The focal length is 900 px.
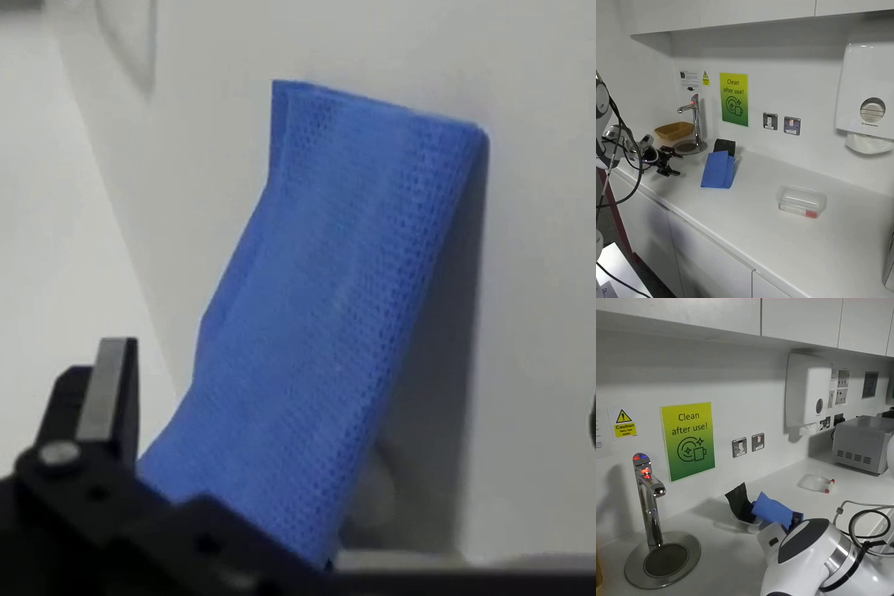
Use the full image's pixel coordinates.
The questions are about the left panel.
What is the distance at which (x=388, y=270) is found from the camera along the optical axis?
288mm

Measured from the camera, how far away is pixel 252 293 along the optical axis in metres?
0.372

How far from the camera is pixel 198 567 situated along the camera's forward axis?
8.9 centimetres

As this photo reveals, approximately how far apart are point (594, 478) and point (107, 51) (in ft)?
1.794

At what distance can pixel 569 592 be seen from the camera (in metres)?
0.102

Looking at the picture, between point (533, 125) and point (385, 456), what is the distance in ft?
0.555

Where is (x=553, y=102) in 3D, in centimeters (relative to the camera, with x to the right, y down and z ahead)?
(6.9, -5.3, 25.0)

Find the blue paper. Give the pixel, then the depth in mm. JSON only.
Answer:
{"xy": [313, 316], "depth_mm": 327}

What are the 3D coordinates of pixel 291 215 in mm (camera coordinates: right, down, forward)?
(-3, -33, 359)

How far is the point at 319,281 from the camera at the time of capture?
328mm

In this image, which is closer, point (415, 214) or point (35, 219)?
point (415, 214)

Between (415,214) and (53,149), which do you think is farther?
(53,149)

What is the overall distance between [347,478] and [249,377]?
75 millimetres

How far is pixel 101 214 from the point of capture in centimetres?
77.9

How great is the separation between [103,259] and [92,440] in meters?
0.647

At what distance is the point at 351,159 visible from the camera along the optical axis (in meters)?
0.329

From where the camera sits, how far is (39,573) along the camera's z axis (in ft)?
0.366

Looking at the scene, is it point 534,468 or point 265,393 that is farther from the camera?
point 265,393
